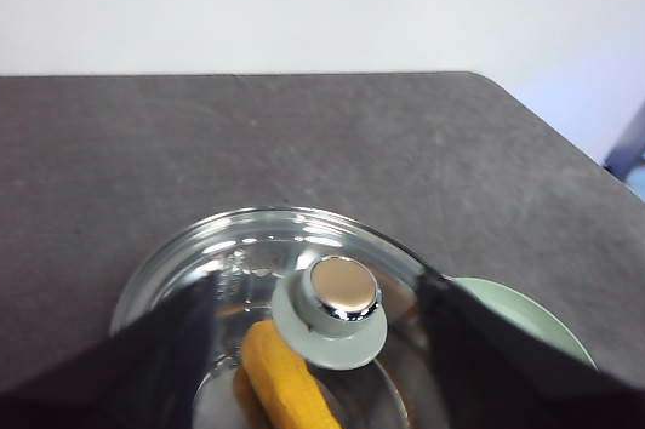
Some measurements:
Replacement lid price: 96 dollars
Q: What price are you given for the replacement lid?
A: 96 dollars
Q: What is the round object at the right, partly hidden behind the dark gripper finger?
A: A pale green dish
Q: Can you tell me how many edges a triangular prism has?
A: Nine edges
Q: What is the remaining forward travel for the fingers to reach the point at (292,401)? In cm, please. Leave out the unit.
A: 14.5
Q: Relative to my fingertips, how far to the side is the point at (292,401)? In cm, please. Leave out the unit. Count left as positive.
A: 1.6
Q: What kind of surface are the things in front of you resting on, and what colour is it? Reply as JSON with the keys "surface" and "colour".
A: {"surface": "table", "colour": "dark greyish brown"}
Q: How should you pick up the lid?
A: Grip it firmly by its knob and lift it straight up, keeping it level.
